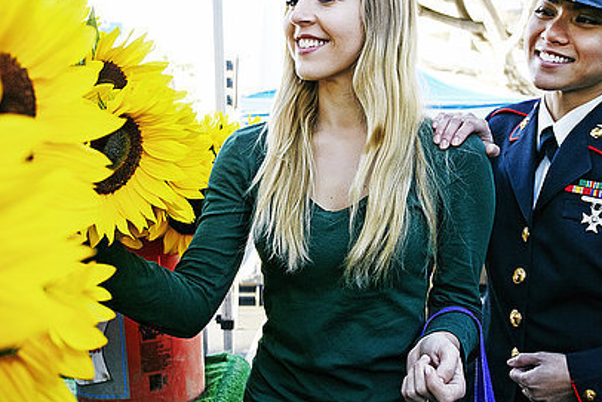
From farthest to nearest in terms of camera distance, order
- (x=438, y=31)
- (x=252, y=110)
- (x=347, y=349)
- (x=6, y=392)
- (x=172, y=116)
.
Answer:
(x=438, y=31) > (x=252, y=110) > (x=347, y=349) > (x=172, y=116) > (x=6, y=392)

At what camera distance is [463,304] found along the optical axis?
4.06ft

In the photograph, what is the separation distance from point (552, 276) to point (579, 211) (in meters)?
0.15

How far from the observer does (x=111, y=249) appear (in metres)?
0.94

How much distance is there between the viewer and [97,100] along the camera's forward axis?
0.82 meters

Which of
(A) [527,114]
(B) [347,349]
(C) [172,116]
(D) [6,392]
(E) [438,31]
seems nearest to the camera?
(D) [6,392]

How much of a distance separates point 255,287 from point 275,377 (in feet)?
19.1

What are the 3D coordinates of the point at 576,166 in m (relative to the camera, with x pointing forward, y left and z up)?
(1.44, -0.58, 0.07)

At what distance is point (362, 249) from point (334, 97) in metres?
0.38

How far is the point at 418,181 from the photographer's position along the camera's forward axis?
1.29 m

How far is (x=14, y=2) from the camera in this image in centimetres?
43

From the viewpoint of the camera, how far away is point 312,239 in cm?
124

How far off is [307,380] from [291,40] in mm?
664

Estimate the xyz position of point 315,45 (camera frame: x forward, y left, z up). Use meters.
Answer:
(1.32, -0.03, 0.30)

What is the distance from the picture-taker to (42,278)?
31 cm

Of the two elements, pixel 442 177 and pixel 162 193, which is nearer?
pixel 162 193

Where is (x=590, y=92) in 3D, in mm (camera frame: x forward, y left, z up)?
(1503, -643, 240)

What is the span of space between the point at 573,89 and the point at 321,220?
0.66 m

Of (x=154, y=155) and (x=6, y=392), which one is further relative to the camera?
(x=154, y=155)

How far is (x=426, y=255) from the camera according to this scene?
1.26m

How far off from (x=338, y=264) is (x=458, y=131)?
0.38 m

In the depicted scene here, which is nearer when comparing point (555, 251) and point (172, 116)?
point (172, 116)

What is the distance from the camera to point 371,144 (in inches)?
52.2
